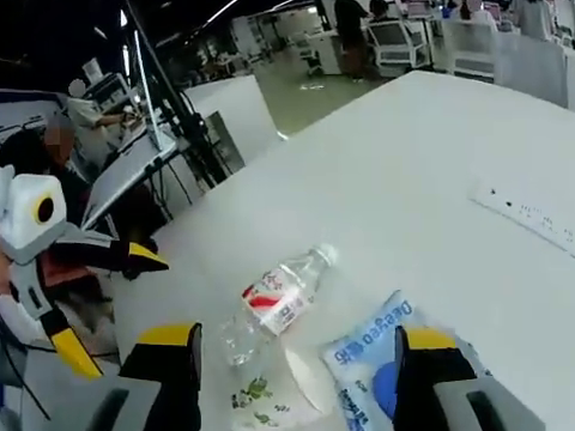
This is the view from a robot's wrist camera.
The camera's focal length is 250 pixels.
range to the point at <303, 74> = 160.8 in
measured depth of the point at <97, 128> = 76.0 in
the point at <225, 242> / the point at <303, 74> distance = 177.8 in
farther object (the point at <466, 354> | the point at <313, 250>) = the point at <313, 250>
